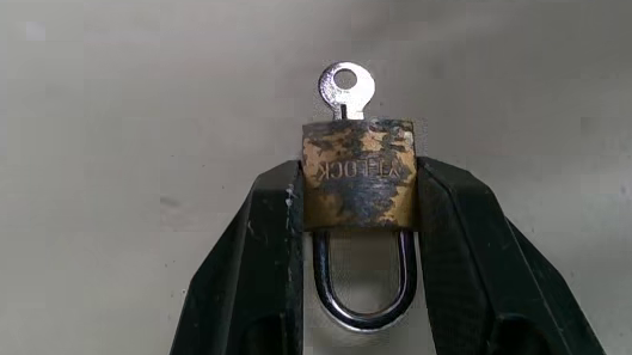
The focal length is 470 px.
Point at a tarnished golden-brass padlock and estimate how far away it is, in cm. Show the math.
Pixel: (360, 169)
Edge pixels: (302, 172), (416, 172)
Apparent span = 416 - 302 = 114 px
True span ≈ 2.2 cm
Depth = focal length · true span / apparent span = 470 · 2.2 / 114 = 9.1 cm
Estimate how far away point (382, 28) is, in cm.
12.7
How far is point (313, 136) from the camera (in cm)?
9.6
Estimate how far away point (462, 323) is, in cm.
6.7
